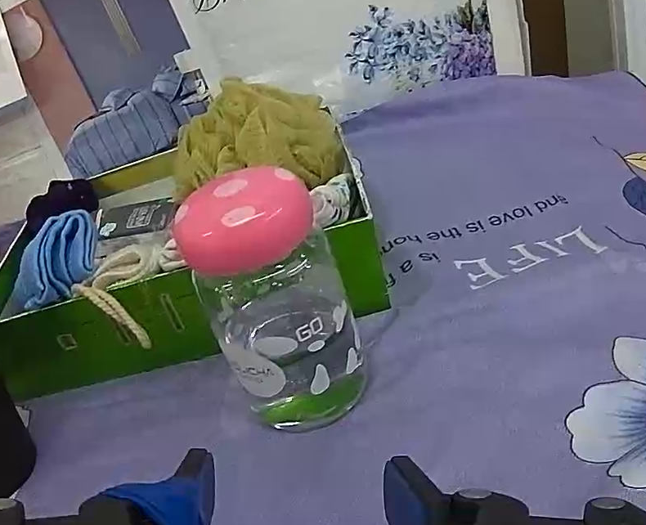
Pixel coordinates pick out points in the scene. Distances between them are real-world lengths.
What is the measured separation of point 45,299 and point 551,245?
1.090 ft

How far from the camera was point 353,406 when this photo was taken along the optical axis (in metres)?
0.32

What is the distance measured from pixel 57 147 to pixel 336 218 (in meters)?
0.40

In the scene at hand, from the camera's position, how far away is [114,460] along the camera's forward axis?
320 mm

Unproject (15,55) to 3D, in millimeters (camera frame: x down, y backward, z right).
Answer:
(-215, -535, -306)

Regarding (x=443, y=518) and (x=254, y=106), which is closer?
(x=443, y=518)

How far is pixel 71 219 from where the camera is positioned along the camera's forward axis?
358mm

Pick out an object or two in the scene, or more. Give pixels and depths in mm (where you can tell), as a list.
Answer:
- pink mushroom lid (244, 222): 259 mm
- olive mesh bath sponge (254, 131)
- dark navy cloth (61, 199)
- green box (108, 339): 370 mm
- folded blue cloth (57, 262): 349 mm

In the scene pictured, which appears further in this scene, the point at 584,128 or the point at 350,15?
the point at 350,15

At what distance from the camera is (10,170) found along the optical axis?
602mm

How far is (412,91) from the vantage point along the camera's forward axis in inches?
24.74

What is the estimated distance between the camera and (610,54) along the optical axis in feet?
2.20

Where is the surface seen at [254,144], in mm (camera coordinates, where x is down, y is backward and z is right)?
(-73, -371, -42)

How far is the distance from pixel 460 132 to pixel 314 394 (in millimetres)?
355

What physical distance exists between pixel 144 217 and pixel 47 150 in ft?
0.86

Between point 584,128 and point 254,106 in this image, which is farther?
point 584,128

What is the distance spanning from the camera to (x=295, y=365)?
0.956 feet

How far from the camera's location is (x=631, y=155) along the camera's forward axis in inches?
18.66
